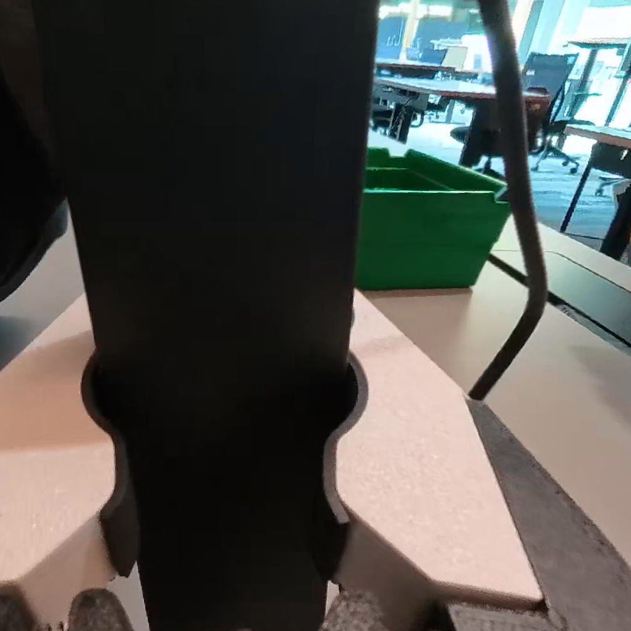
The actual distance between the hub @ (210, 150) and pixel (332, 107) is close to 1.8 centimetres.
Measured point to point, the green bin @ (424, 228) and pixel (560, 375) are 16.6 centimetres apart.
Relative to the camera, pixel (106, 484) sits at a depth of 6.9 centimetres.
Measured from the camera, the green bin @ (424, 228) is 49.3 centimetres away.
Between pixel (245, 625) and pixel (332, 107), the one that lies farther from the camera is pixel (245, 625).
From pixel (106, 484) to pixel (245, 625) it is 7.0 centimetres.
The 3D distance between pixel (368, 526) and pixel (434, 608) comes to 1.2 centimetres.
